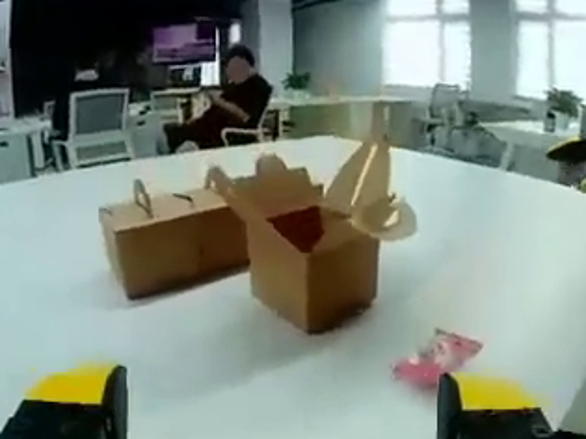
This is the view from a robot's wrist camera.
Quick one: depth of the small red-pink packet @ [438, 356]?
about 0.29 m
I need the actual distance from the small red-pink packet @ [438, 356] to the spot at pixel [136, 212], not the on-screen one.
about 0.34 m
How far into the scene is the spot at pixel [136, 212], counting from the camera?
about 0.42 m
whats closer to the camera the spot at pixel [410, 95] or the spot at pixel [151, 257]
the spot at pixel [151, 257]
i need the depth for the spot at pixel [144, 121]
about 3.03 m
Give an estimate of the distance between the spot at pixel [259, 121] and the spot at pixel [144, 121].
about 1.07 m
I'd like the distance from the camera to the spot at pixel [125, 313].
about 0.37 m
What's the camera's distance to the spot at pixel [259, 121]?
about 2.69 m
